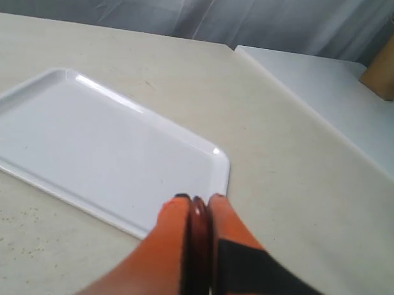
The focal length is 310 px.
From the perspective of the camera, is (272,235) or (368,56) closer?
(272,235)

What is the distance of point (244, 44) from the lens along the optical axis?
109.3 centimetres

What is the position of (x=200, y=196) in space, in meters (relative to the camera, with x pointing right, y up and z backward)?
(0.004, -0.056, -0.360)

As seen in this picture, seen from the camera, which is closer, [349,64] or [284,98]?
[284,98]

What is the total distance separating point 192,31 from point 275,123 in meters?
0.424

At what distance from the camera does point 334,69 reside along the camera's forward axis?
4.362 feet

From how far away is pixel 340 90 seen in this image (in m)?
1.085

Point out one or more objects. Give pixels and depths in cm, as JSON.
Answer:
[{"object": "tray", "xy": [90, 147], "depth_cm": 33.4}, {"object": "tan box", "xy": [385, 67], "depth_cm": 132.1}]

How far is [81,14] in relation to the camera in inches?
25.77

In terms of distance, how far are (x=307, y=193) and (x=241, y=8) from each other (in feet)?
2.246

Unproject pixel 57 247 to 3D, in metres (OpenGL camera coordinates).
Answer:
(-0.105, -0.075, -0.244)

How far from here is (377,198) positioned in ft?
1.963

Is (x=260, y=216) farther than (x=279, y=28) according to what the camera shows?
No

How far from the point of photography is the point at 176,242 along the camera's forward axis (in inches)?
3.19

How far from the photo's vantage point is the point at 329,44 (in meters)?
1.543

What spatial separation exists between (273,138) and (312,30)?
97.0 centimetres

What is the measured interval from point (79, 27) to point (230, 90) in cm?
30.6

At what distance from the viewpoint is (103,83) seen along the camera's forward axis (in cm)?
44.1
